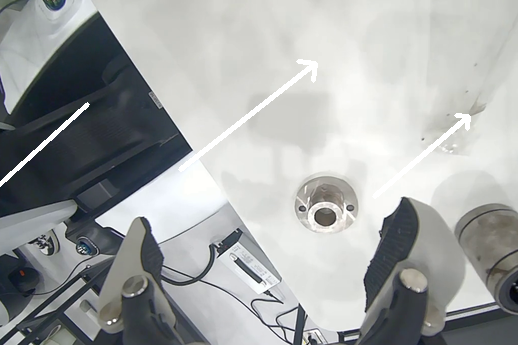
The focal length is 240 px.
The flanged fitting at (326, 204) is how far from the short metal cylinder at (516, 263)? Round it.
About 5in
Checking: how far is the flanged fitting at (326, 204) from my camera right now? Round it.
About 8in
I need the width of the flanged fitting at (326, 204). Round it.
About 2in
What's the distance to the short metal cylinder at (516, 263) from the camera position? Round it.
About 5in
